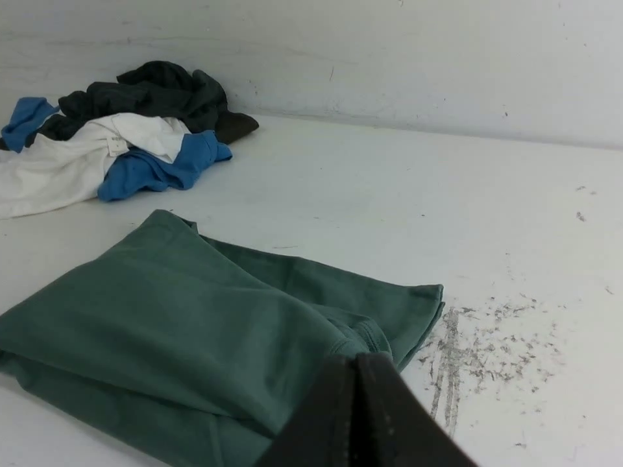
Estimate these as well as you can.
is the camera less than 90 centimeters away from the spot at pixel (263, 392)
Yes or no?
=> Yes
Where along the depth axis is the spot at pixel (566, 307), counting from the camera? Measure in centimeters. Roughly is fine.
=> About 49 centimeters
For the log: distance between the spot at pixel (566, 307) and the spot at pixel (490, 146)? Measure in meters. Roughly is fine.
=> About 0.35 meters
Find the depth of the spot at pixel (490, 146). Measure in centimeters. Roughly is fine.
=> About 79 centimeters
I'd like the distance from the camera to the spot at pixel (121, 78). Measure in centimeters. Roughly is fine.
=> About 97 centimeters
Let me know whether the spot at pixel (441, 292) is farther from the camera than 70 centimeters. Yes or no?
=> No
